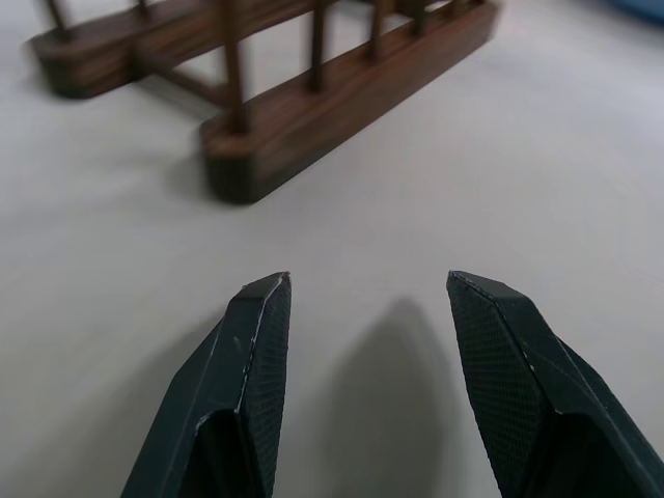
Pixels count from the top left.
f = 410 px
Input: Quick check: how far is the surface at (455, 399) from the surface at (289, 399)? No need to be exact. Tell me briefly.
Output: My estimate is 4 centimeters.
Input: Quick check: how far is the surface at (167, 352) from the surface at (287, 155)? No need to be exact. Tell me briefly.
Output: My estimate is 7 centimeters.
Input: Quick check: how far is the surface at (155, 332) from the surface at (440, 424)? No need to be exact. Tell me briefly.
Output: My estimate is 7 centimeters.
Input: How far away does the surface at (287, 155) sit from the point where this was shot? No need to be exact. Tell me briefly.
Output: Approximately 14 centimeters.
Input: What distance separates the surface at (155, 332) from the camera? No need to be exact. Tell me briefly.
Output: 10 centimeters from the camera.
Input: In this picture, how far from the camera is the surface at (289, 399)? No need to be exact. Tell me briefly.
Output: 9 centimeters.
